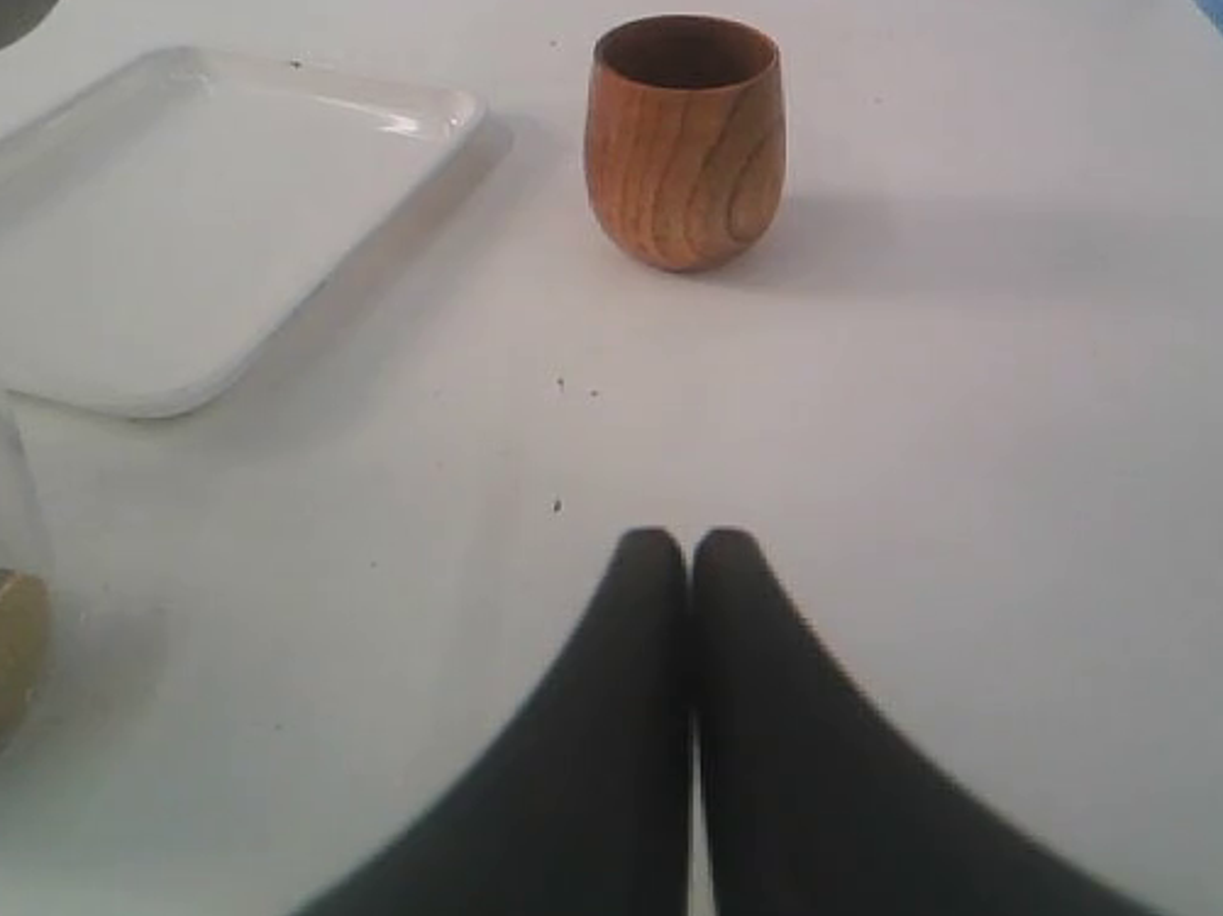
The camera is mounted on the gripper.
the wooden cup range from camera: 41.6 centimeters
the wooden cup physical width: 7.3 centimeters
